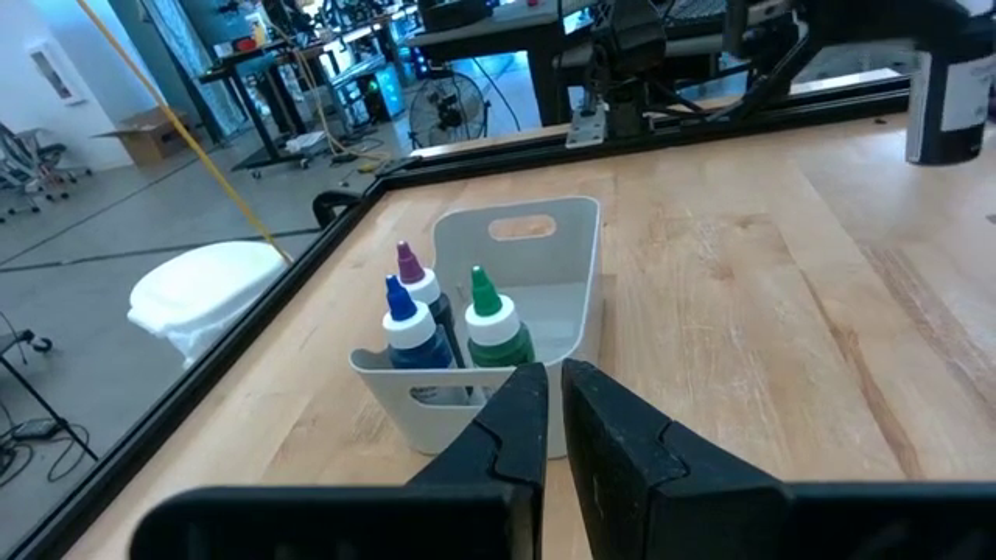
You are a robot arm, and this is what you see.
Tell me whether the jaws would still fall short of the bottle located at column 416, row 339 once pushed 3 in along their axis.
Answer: Yes
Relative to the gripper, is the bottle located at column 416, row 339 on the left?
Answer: Yes
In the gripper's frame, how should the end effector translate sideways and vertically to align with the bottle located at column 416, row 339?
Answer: 2.3 in left, 2.7 in down
